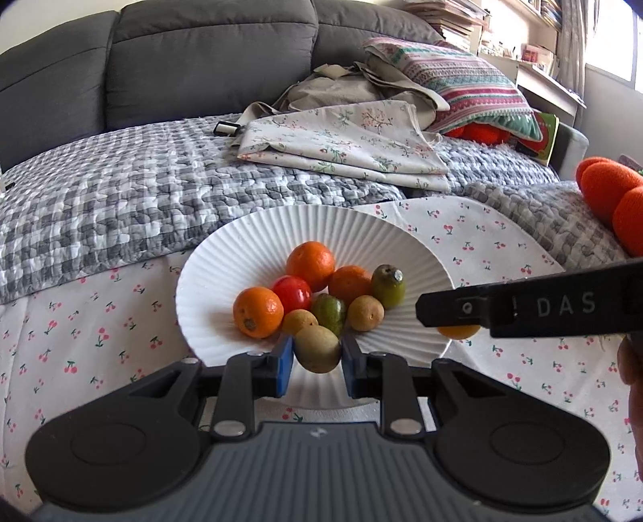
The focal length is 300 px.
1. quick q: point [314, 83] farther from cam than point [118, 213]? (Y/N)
Y
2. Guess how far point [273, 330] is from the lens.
~196 mm
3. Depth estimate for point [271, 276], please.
~263 mm
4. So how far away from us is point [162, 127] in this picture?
~553 mm
